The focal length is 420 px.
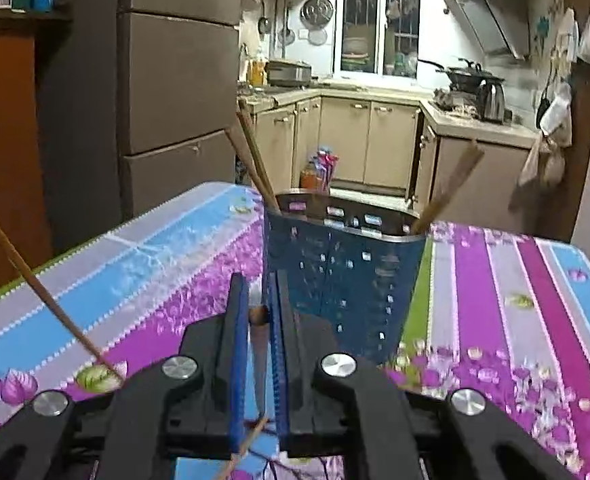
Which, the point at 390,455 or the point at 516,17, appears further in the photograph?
the point at 516,17

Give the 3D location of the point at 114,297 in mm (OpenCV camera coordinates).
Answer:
(-211, 72, 458)

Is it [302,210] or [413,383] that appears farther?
[302,210]

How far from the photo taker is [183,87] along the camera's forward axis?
106.6 cm

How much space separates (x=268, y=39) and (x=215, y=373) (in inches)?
139.67

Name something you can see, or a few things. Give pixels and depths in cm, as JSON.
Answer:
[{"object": "blue holder", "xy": [342, 274], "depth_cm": 35.7}]

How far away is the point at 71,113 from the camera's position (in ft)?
3.12

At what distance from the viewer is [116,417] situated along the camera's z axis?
65 mm

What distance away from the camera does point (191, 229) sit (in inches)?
25.70

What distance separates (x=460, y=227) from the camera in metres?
0.73

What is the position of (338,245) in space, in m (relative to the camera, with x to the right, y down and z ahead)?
(0.036, 0.005, 0.346)

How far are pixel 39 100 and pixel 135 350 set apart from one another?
964 millimetres

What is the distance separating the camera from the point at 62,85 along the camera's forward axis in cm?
93.1

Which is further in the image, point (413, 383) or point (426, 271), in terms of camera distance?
point (426, 271)

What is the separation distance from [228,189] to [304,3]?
3036 millimetres

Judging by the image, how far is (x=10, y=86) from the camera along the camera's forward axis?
773 millimetres

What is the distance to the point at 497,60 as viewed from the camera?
2.40 metres

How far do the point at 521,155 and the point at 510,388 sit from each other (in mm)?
1493
